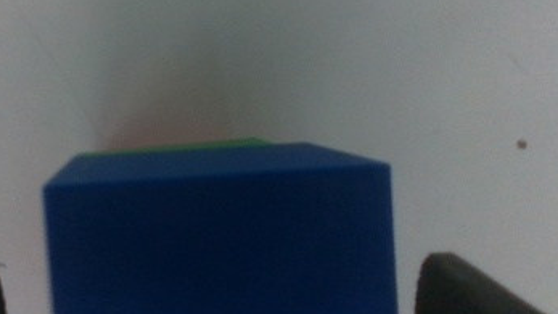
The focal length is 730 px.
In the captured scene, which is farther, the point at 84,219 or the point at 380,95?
the point at 380,95

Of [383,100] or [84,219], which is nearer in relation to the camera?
[84,219]

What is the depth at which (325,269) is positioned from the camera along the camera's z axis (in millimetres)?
142

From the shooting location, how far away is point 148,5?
0.782 ft

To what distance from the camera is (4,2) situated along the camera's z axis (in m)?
0.231

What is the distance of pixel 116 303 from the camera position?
134mm

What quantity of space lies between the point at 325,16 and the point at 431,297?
149 millimetres

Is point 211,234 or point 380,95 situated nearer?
point 211,234

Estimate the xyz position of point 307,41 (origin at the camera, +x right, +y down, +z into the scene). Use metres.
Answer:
(0.010, -0.039, 0.247)

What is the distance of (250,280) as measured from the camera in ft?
0.449

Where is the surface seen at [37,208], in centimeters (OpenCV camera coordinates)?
(-8.1, 1.7, 23.8)

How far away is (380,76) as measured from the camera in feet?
0.825

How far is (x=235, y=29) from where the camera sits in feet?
0.799

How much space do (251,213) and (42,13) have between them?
0.134m

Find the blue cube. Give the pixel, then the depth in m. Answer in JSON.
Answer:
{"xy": [221, 282], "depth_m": 0.136}

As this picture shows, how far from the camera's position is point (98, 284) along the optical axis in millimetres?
133

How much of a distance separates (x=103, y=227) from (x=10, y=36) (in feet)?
0.413

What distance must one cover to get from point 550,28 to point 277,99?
0.313ft
